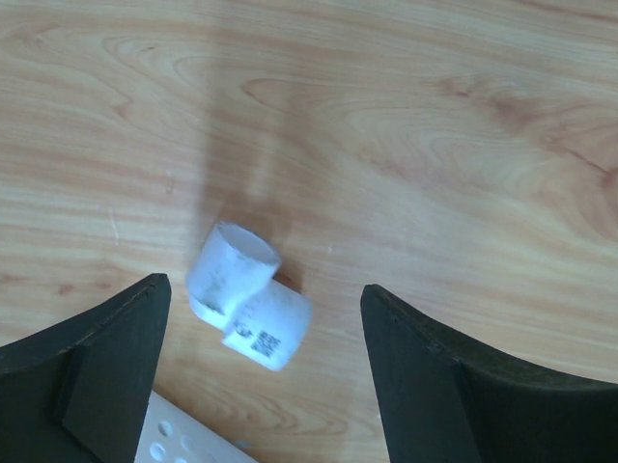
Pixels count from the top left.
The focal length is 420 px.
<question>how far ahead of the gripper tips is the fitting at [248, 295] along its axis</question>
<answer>1.1 centimetres</answer>
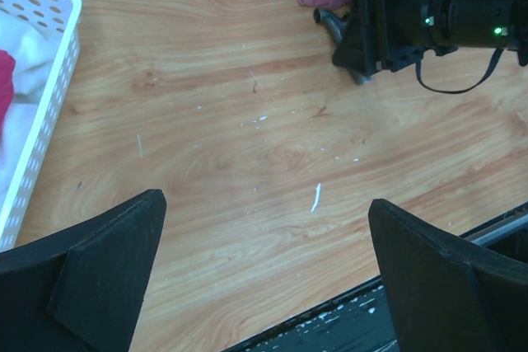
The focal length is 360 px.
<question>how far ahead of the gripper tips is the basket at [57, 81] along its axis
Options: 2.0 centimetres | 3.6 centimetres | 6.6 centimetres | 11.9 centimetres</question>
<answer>11.9 centimetres</answer>
